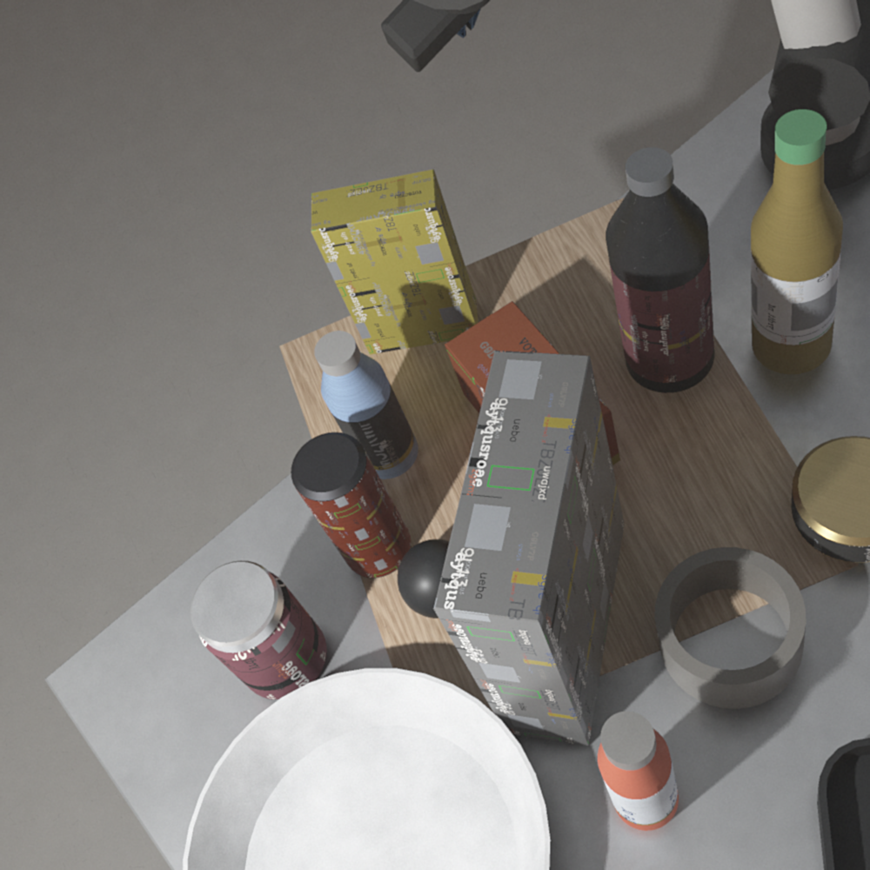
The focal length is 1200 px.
1. The bottle at pixel (638, 771) — depth in meters?
Approximately 0.678 metres.
2. From where the camera sits, does the surface at (748, 285) lie nearer than the can at pixel (351, 504)? Yes or no?
No
3. Estimate the camera's range to the jar at pixel (257, 629). [meters]
That's 0.785 metres.
4. If you measured from the camera, would the surface at (515, 162) or the surface at (863, 90) be closer?
Going with the surface at (863, 90).
5. Measure the straight-line distance from the jar at pixel (257, 629) to the can at pixel (351, 504). [meters]
About 0.102 metres, straight-line.
6. What's the distance to the surface at (615, 366) from the camera position in meters?
Its depth is about 0.952 metres.
